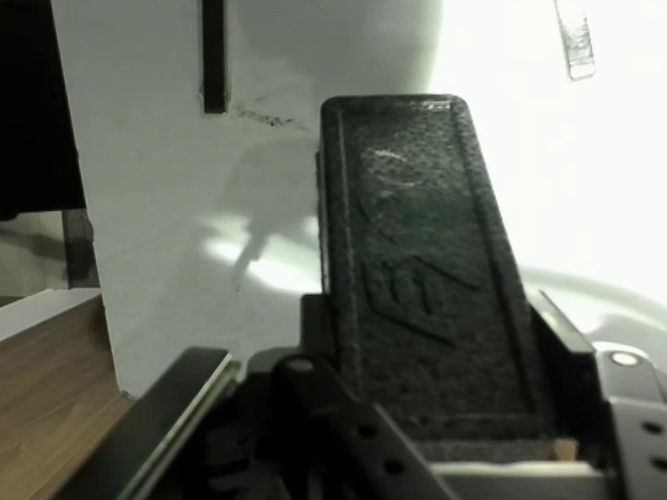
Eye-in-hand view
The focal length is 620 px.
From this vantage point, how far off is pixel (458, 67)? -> It's 9.6 in away.
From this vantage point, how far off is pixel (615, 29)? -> It's 9.0 in away.
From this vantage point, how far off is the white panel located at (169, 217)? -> It's 11.0 in away.
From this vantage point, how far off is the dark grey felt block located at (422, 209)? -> It's 6.8 in away.
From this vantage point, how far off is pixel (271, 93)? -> It's 10.2 in away.
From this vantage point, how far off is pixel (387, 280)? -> It's 6.2 in away.
